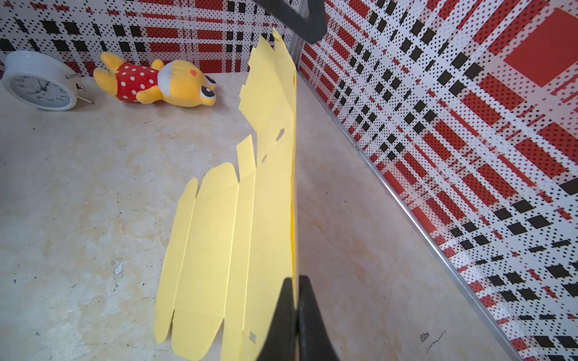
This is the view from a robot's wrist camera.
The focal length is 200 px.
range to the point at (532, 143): 33.5 cm.
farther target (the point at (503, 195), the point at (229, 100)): The point at (229, 100).
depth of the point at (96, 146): 37.0 cm.
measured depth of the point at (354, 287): 37.0 cm.
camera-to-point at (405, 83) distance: 47.5 cm.
